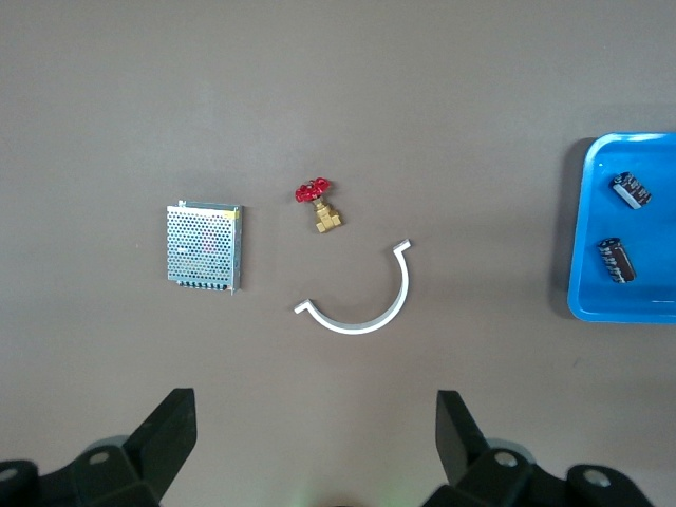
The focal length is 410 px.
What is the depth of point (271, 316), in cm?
64.4
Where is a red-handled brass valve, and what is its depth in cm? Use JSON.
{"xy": [311, 190], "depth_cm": 56.6}
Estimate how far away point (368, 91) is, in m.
0.57
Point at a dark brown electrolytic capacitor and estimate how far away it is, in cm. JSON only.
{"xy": [614, 254], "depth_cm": 57.1}
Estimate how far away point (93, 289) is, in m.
0.65
